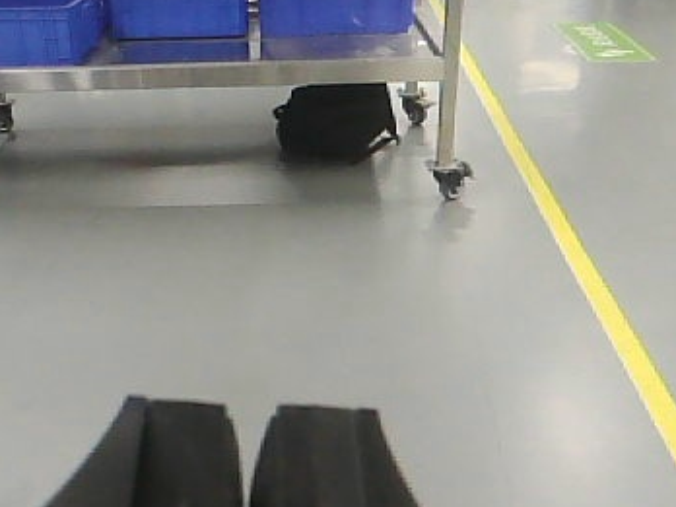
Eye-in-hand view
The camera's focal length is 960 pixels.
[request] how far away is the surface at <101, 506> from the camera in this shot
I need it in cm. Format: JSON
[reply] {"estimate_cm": 9.1}
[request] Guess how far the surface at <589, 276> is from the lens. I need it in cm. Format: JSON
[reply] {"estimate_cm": 222.4}
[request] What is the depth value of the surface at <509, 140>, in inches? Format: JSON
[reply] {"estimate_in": 119.8}
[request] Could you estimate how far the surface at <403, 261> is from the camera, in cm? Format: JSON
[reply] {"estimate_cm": 226.9}
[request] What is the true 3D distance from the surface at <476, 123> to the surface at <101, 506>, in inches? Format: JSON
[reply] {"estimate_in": 125.2}
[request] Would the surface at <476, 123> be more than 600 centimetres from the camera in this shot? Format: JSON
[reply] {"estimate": false}
